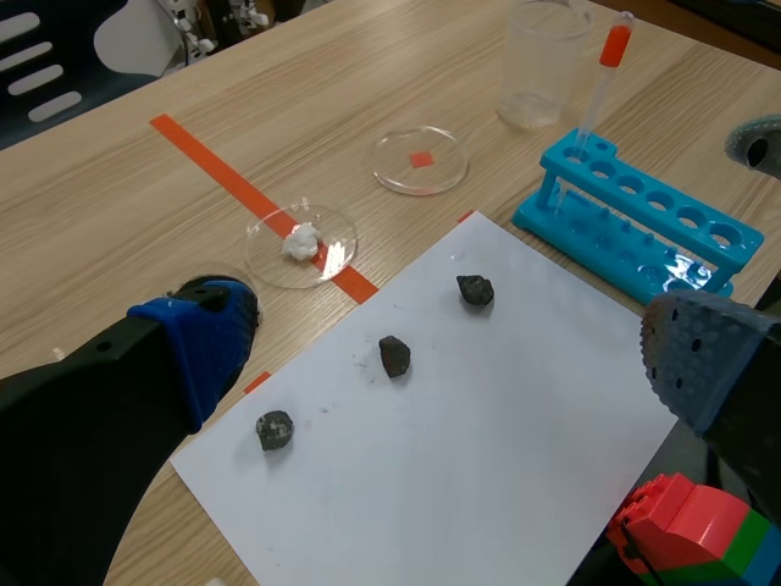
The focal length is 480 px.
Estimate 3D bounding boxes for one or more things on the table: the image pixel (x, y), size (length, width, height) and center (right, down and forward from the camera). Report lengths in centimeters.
blue test tube rack: [651, 238], [15.1, 8.8, 7.4], [17.7, -5.7, 35.5] cm

